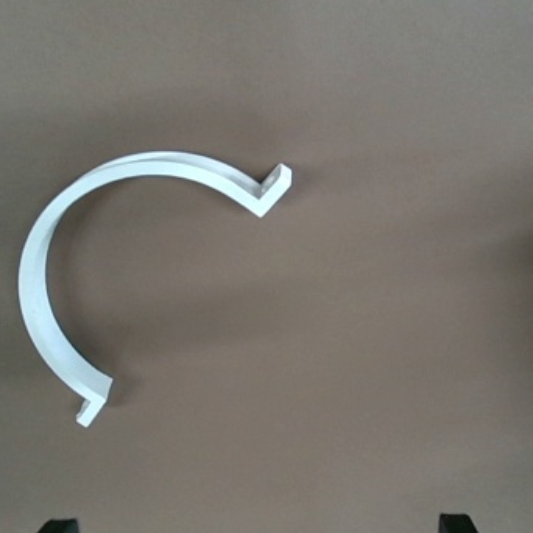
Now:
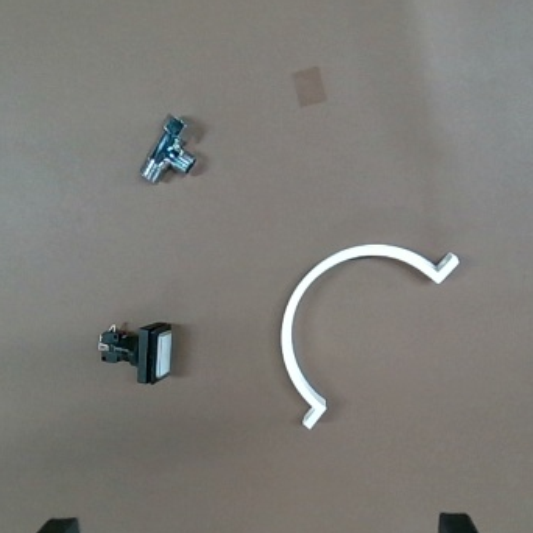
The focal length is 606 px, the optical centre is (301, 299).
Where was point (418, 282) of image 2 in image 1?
[235, 208]
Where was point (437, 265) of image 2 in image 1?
[261, 185]
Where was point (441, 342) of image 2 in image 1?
[273, 294]
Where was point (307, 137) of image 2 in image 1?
out of view
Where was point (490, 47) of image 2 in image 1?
out of view
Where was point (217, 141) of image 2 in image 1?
out of view
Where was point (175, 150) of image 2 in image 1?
out of view
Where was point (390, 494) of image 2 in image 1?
[214, 488]
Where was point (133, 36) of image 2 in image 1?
out of view
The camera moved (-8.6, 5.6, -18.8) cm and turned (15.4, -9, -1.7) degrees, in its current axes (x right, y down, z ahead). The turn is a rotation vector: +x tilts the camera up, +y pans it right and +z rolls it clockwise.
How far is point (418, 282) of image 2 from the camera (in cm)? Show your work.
Match in image 1: (235, 208)
Lens distortion: small
Without the rotation = (235, 208) rotated by (-15.4, 9, 1.7) degrees = (331, 372)
Parallax in y = 372 - 282 = 90 px
Pixels from centre = 372 - 299 = 73 px
Depth = (focal length * move down - pixels from centre * move ahead) / parallax = (606 * 5.6 - 73 * (-18.8)) / 90 = (3393.6 - (-1372.4)) / 90 = 4766 / 90 = 53.0 cm
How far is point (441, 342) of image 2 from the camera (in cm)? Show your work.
Match in image 1: (273, 294)
Lens distortion: small
Without the rotation = (273, 294) rotated by (-15.4, 9, 1.7) degrees = (367, 462)
Parallax in y = 462 - 342 = 120 px
Pixels from centre = 462 - 299 = 163 px
Depth = (focal length * move down - pixels from centre * move ahead) / parallax = (606 * 5.6 - 163 * (-18.8)) / 120 = (3393.6 - (-3064.4)) / 120 = 6458 / 120 = 53.8 cm
